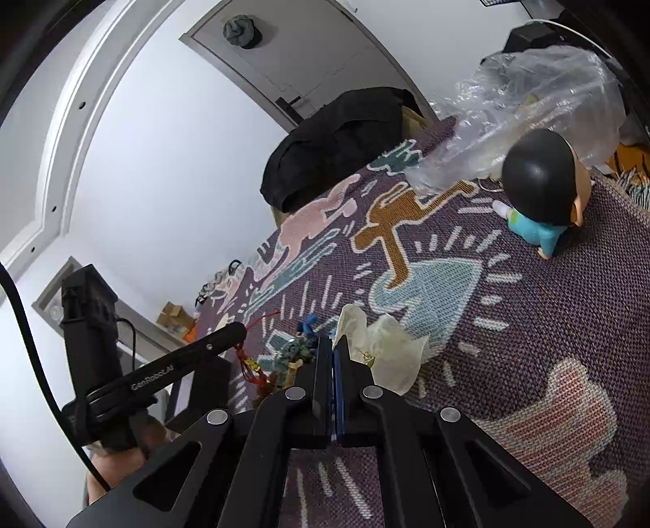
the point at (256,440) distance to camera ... 2 in
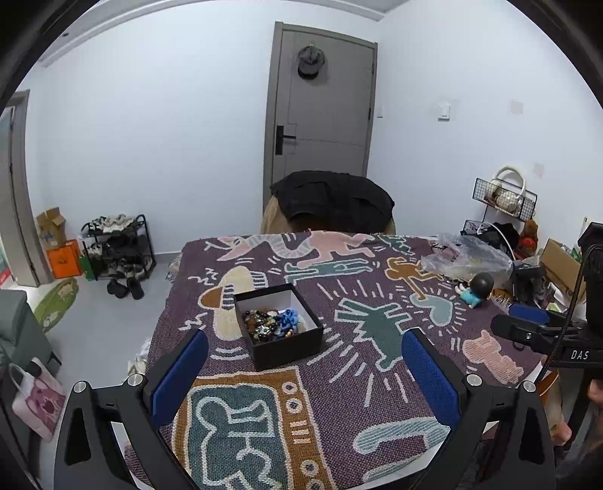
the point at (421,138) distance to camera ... 46 in
